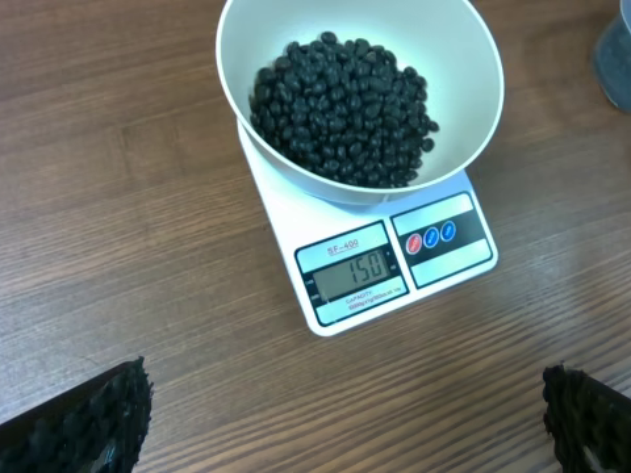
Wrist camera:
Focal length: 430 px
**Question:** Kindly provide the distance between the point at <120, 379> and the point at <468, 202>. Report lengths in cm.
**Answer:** 27.7 cm

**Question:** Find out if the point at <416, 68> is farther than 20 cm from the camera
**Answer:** yep

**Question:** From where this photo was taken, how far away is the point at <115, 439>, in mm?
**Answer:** 87 mm

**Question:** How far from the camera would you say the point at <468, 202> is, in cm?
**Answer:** 31.2 cm

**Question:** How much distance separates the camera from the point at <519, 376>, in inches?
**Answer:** 11.9 in

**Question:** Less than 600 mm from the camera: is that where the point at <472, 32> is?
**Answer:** yep

